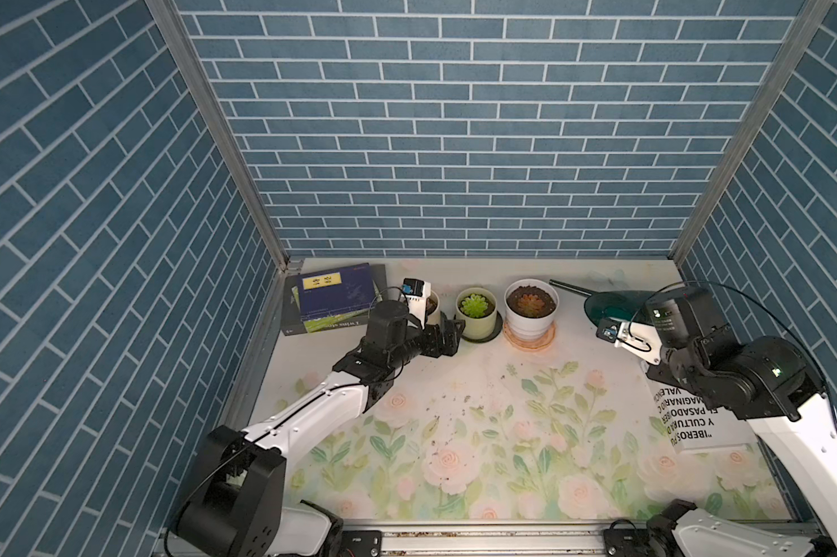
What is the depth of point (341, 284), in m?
1.066
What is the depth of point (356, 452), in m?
0.873
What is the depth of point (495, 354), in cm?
103.4
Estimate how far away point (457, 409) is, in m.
0.937
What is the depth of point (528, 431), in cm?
90.7
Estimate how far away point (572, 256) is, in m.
1.290
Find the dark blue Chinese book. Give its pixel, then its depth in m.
(325, 293), 1.050 m
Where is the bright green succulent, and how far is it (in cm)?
(475, 305), 100.7 cm
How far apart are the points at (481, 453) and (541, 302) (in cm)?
37.4
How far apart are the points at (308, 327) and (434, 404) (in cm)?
35.7
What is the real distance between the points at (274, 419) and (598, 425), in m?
0.687
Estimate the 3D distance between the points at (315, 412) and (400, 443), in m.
0.402
